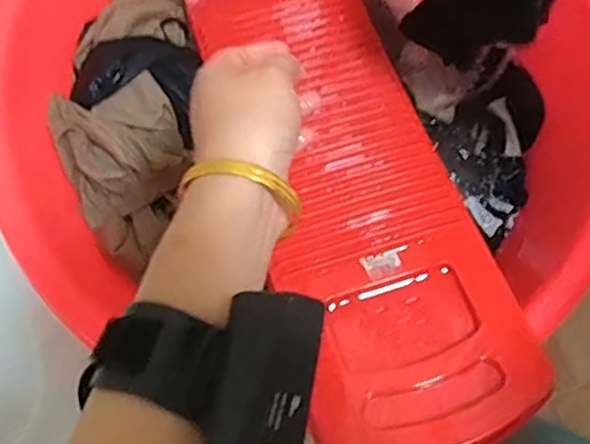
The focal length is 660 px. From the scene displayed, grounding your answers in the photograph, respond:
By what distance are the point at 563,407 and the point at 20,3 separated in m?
0.718

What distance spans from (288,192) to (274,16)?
48.4cm

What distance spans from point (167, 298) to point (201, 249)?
23 mm

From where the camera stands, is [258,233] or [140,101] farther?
[140,101]

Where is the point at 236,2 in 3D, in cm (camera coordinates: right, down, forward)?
(-6.6, -24.8, 73.7)

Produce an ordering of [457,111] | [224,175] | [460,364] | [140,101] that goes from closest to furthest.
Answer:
[224,175] < [460,364] < [140,101] < [457,111]

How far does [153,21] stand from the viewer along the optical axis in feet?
2.257

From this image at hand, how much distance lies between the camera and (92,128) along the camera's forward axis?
2.107ft

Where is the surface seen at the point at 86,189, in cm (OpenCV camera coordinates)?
(-21.2, -3.3, 66.1)

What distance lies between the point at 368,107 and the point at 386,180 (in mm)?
85

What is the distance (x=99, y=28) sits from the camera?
68.0 cm

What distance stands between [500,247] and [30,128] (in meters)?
0.491

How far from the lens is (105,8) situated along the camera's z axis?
0.685 meters

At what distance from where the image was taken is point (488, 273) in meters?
0.555

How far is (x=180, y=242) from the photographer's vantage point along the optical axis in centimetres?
25.8

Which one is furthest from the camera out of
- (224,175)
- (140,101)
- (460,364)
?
(140,101)

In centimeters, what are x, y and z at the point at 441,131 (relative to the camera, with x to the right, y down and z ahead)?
(16.0, -9.9, 72.0)

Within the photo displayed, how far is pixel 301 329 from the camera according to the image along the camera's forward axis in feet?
0.745

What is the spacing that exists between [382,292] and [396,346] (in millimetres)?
47

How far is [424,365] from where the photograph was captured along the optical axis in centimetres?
52.2

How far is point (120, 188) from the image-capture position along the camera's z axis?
0.670 m

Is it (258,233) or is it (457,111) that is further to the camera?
(457,111)

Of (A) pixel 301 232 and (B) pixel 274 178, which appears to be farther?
(A) pixel 301 232
